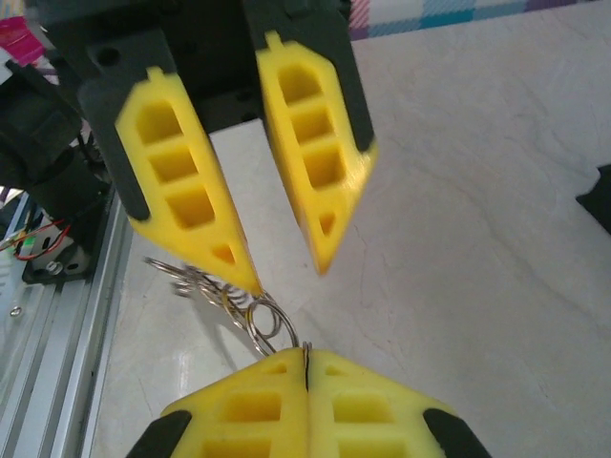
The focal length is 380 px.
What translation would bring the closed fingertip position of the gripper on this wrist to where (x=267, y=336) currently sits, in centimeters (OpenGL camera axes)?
(-2.9, -5.2, -21.6)

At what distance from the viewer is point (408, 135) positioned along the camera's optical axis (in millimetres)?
432

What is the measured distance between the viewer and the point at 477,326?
296 millimetres

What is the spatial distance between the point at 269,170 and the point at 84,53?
323 millimetres

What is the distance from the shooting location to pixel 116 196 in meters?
0.423

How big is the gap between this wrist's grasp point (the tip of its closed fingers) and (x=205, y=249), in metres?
0.041

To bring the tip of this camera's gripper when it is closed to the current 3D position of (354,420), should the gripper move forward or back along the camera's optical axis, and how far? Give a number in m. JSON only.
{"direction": "back", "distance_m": 0.020}

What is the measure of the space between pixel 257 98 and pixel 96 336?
284mm

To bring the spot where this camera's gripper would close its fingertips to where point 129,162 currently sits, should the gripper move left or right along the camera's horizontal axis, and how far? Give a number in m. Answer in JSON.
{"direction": "left", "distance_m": 0.045}

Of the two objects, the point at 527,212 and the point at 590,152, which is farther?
the point at 590,152

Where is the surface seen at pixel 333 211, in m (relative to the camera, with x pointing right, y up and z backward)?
(0.009, 0.005, -0.103)

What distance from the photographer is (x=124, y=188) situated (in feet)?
0.314

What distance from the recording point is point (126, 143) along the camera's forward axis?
95mm

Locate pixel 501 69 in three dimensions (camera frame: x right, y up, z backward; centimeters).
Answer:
(26.2, 21.1, -48.6)

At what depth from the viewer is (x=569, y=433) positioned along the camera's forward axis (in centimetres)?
24.9

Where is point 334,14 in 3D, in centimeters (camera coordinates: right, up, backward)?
(0.9, 5.8, -10.1)

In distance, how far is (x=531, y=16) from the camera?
0.552 metres

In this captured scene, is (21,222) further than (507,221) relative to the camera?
Yes

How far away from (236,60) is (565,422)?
0.303m

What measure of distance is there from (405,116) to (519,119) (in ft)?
0.421

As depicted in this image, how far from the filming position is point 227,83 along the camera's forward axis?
13.6cm

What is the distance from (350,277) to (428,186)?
0.435 feet

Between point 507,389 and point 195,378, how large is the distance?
23.5 centimetres

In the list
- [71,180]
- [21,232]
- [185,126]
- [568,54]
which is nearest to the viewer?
[185,126]

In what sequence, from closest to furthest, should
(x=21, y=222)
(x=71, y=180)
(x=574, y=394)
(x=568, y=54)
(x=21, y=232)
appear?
(x=574, y=394) < (x=71, y=180) < (x=21, y=232) < (x=21, y=222) < (x=568, y=54)

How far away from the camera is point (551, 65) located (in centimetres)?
48.0
